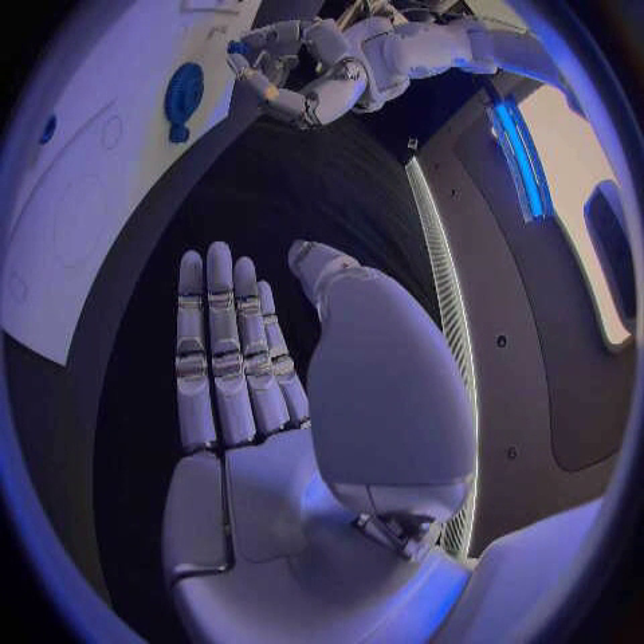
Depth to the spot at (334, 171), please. about 1.12 m
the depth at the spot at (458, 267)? about 1.44 m
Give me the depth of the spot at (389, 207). about 1.45 m
